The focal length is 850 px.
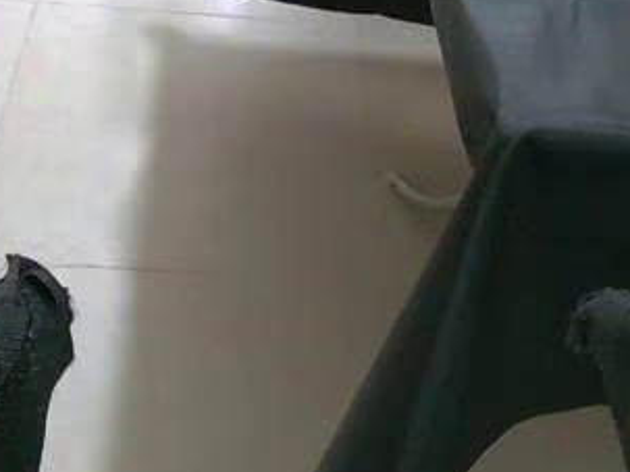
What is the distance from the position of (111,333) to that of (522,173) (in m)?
0.803

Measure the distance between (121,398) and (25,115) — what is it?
485mm

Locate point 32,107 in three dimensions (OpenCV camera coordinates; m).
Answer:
(-0.405, -0.184, 1.201)

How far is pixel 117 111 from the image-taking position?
122.8 centimetres

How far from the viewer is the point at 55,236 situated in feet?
3.452

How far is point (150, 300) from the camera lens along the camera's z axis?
1.011m

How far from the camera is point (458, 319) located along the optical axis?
0.815 feet

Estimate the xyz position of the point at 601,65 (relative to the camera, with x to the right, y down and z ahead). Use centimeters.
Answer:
(8.4, -5.0, 25.3)

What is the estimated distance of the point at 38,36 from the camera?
1.315 m

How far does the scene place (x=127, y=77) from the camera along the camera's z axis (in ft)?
4.197

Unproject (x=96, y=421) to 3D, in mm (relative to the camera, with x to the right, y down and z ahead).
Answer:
(-228, 194, 891)

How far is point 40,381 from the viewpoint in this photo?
89 millimetres

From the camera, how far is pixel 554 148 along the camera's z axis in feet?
0.746

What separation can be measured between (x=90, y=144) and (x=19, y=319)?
1.131 m

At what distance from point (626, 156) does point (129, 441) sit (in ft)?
2.448

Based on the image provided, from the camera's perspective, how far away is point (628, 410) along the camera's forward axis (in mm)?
96
